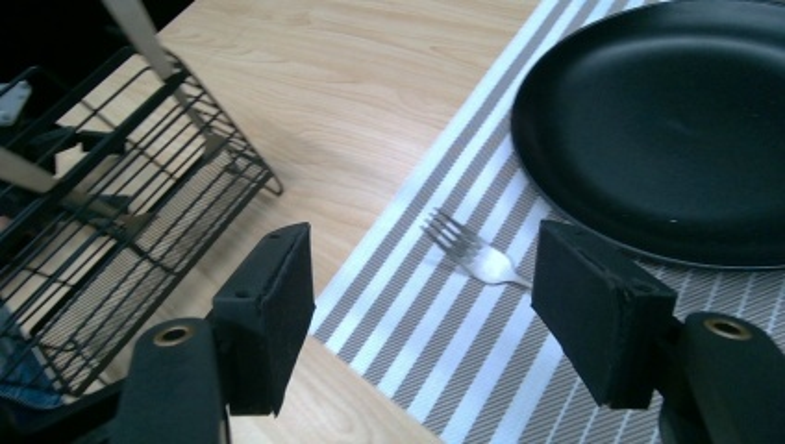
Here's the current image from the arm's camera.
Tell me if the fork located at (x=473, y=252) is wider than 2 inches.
No

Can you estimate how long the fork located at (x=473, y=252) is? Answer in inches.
3.0 inches

